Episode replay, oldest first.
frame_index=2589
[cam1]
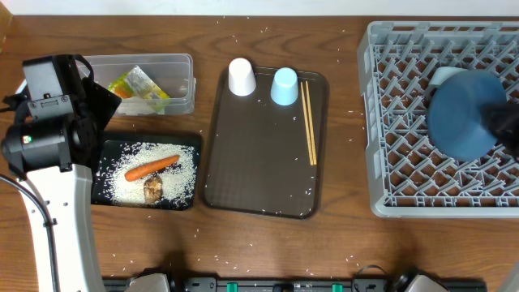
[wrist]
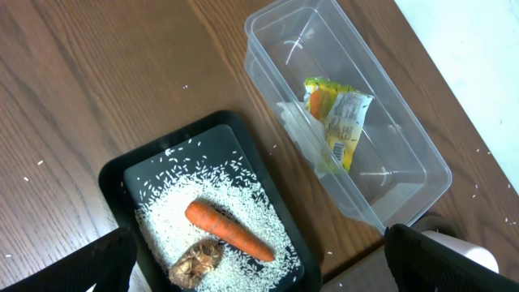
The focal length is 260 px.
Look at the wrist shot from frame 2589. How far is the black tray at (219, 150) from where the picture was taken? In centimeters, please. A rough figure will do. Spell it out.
thirty-eight centimetres
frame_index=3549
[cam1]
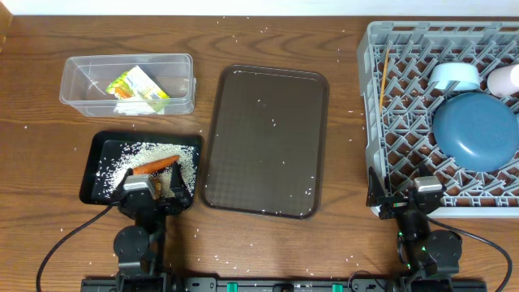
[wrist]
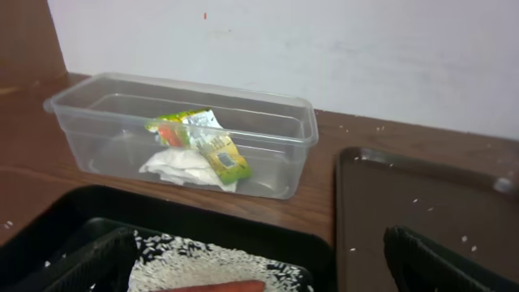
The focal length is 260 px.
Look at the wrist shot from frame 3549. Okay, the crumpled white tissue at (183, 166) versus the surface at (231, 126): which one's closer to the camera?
the crumpled white tissue at (183, 166)
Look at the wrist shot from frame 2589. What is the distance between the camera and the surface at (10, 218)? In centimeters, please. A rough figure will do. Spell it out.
thirty-one centimetres
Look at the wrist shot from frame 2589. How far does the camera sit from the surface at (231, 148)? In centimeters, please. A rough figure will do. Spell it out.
thirty-eight centimetres
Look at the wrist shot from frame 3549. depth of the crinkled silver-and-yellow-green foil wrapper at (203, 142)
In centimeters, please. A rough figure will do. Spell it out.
thirty centimetres
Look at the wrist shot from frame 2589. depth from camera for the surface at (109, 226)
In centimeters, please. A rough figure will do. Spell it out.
thirty-three centimetres
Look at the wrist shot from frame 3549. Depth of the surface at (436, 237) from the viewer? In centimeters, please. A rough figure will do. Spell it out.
thirty-two centimetres
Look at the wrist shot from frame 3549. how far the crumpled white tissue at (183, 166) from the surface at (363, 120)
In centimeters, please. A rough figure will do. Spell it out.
forty-three centimetres
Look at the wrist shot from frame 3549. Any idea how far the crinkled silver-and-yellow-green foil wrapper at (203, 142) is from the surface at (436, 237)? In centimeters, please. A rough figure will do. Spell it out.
thirty centimetres
